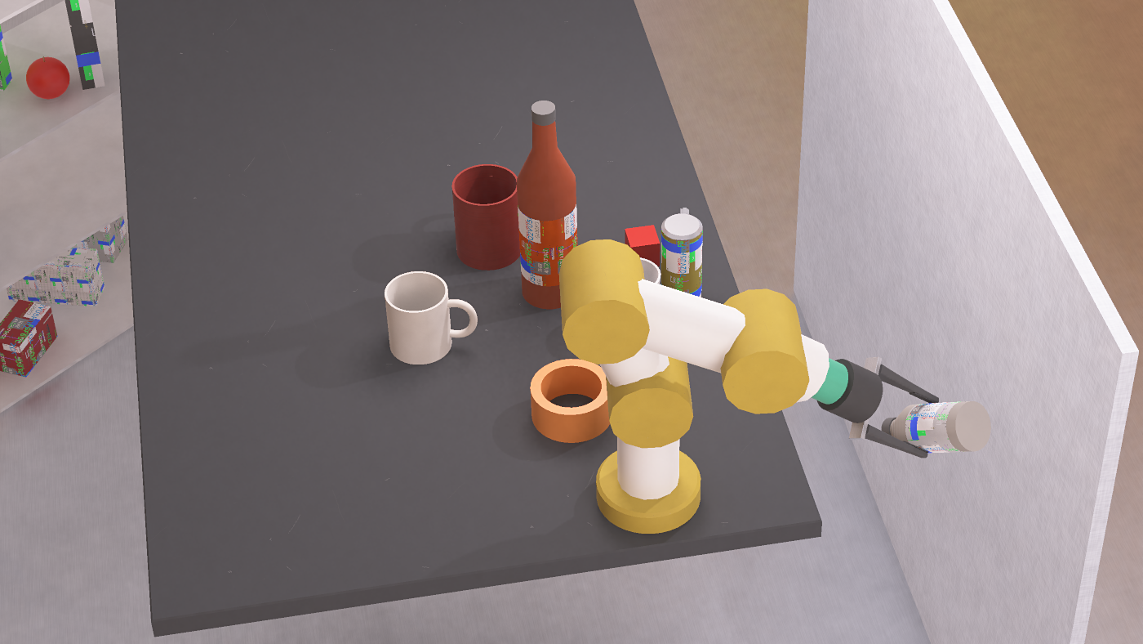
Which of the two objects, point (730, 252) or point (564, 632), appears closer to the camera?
point (564, 632)

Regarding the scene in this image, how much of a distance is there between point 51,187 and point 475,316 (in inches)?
59.44

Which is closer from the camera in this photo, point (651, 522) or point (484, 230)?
point (651, 522)

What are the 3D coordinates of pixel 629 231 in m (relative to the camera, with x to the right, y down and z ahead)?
(0.077, -0.121, 3.116)

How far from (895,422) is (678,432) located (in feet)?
0.93

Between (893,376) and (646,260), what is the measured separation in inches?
17.13

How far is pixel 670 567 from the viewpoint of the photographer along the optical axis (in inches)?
150.56

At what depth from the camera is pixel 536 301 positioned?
3058 millimetres

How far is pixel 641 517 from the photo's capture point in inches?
107.53

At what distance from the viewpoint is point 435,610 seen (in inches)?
148.24

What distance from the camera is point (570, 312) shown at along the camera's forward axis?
253.4cm

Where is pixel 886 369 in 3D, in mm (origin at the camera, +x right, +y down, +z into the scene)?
(365, 55, 2686)

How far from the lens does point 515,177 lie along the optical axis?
3.09 m

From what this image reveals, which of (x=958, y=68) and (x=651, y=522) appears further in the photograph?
(x=958, y=68)

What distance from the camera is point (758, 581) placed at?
3797 mm

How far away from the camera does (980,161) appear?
3.09 metres

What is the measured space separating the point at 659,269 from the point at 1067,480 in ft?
1.91

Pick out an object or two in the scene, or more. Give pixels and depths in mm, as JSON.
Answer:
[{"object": "bottle", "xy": [942, 427], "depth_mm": 2684}]
